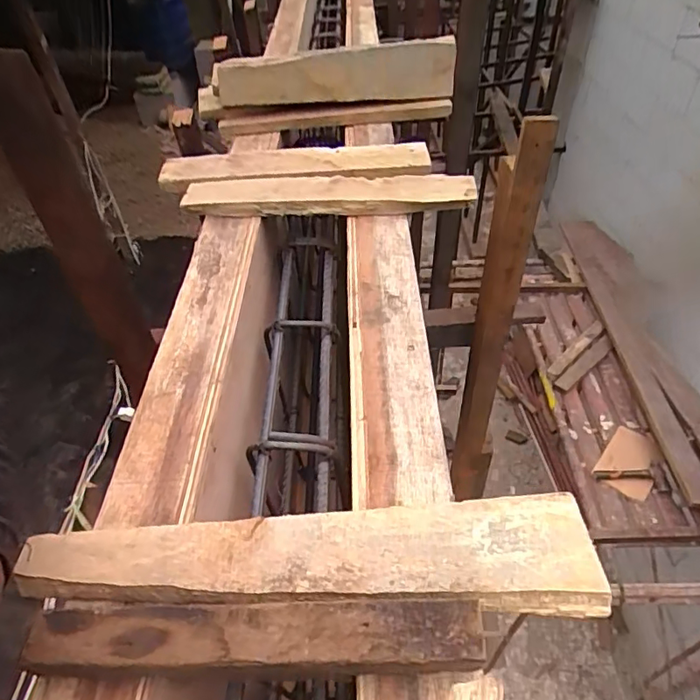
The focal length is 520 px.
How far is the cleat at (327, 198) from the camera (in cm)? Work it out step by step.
Edges: (181, 200), (476, 192)
Physical size ≈ 35.1 cm
Size in pixels = √((476 - 181)² + (200 - 192)²) = 295 px
Distance from the camera = focal length · physical size / size in pixels = 520 · 35.1 / 295 = 61.9 cm
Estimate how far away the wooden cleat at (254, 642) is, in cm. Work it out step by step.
Edges: (25, 645), (482, 634)
Physical size ≈ 24.6 cm
Size in pixels = √((482 - 25)² + (645 - 634)²) = 457 px
Distance from the camera = focal length · physical size / size in pixels = 520 · 24.6 / 457 = 28.0 cm
